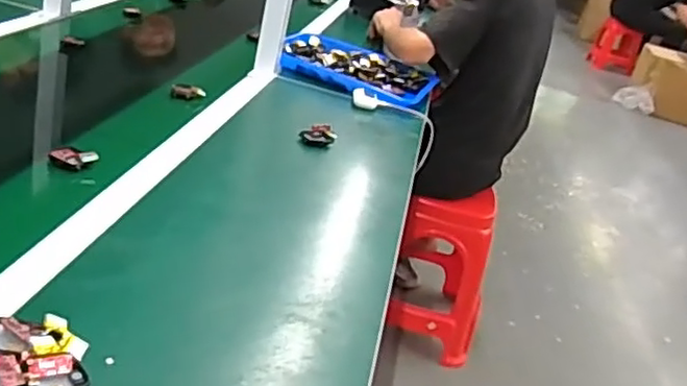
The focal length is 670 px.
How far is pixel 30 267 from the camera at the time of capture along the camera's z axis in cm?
60.0

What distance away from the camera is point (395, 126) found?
3.700ft

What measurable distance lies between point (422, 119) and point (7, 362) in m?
0.841

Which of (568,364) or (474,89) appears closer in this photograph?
(474,89)

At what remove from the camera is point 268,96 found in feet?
3.729

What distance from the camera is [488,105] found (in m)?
1.526

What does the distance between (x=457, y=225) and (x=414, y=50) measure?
1.579 ft

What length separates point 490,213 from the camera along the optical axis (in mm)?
1633

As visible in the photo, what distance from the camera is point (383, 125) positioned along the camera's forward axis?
1.126m

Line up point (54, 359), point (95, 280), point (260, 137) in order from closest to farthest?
point (54, 359)
point (95, 280)
point (260, 137)

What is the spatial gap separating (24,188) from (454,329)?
47.05 inches

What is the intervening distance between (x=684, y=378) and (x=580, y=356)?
26.2cm

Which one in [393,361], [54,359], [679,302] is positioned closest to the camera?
[54,359]

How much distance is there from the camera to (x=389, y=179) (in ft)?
3.218

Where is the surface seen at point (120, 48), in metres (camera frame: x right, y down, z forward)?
(-0.820, -0.534, 2.403)

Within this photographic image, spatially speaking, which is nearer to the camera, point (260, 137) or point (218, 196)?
point (218, 196)

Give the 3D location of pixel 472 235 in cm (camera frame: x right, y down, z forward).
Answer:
(30.1, 9.3, 160.8)

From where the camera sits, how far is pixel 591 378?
6.075ft

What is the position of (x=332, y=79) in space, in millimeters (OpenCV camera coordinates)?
(-22, -212, 1232)

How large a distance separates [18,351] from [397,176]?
60.0cm

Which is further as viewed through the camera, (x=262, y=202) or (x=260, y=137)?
(x=260, y=137)

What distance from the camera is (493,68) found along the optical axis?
4.844 ft

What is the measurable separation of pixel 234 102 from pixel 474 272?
81.6 cm
